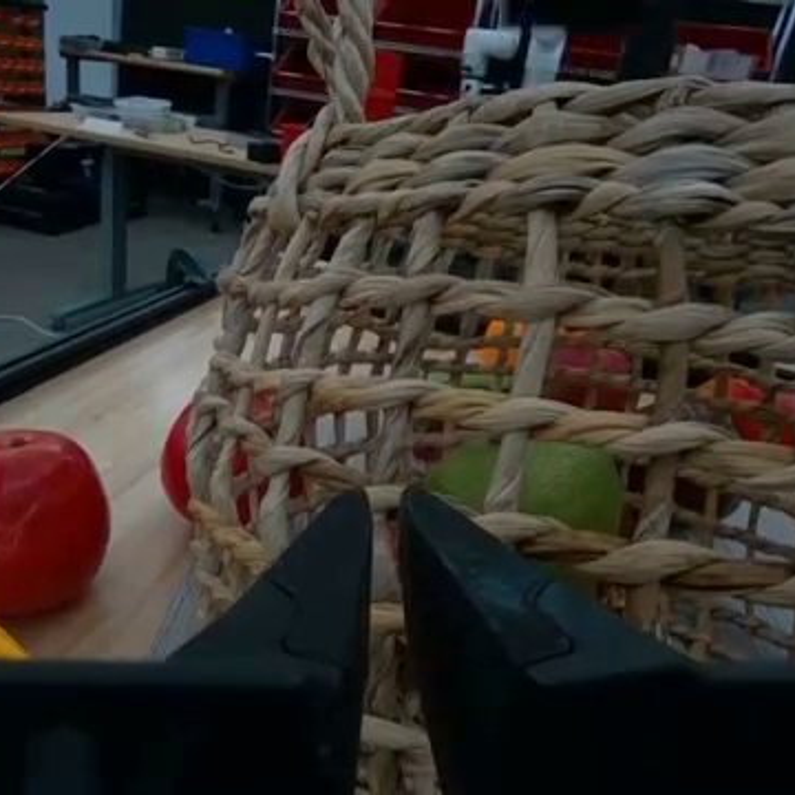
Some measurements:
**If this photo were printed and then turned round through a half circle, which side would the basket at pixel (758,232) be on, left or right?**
Left.

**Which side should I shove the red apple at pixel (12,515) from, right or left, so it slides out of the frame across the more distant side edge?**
Left.

